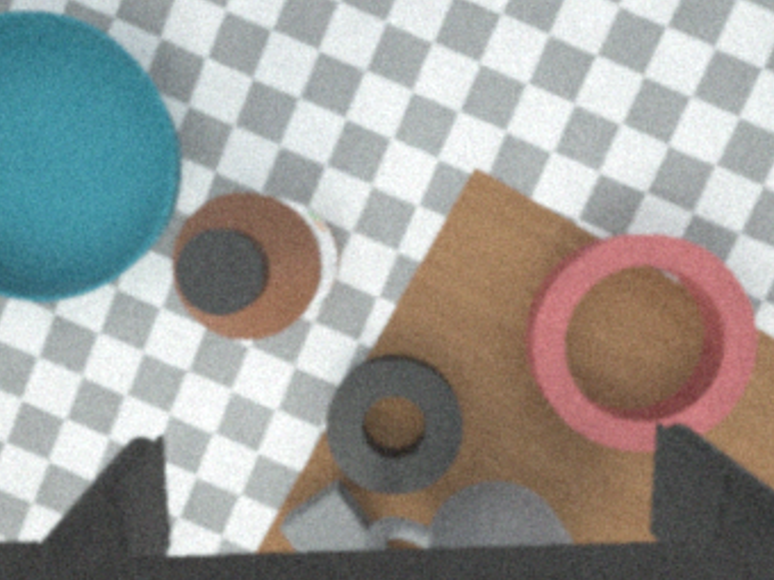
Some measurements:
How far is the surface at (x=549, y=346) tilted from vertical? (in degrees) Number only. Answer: 90
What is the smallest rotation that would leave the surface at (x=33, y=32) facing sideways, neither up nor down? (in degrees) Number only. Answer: 14
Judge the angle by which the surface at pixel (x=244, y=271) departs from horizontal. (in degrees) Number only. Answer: 0
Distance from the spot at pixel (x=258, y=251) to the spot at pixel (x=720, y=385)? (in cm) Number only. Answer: 23
